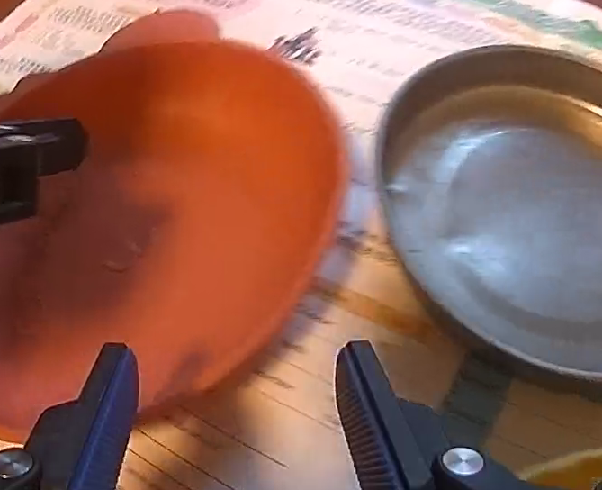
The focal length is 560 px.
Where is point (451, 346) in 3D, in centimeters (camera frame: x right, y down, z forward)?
(4.4, 3.0, 15.6)

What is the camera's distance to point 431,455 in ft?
0.272

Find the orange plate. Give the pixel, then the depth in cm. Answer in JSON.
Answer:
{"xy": [175, 214], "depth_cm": 17.7}

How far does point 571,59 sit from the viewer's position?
7.72 inches

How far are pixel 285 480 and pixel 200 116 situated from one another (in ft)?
0.408

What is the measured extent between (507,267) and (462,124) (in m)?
0.062

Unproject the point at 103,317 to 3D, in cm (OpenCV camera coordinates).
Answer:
(-6.0, 2.3, 16.0)

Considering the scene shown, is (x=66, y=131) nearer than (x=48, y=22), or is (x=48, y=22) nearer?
(x=66, y=131)

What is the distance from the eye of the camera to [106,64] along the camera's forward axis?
0.614ft

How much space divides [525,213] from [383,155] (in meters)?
0.055

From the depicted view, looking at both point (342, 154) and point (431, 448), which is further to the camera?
point (342, 154)

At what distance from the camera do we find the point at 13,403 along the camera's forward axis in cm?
13.7

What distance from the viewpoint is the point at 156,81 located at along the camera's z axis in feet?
0.624

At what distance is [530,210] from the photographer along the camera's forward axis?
18.0cm

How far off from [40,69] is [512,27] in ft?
0.745

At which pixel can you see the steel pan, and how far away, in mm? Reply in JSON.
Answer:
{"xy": [560, 204], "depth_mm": 180}

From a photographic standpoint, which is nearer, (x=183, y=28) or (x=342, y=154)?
(x=342, y=154)

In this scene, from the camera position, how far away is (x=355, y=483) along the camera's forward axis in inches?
5.40

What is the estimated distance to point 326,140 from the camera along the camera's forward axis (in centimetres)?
16.4
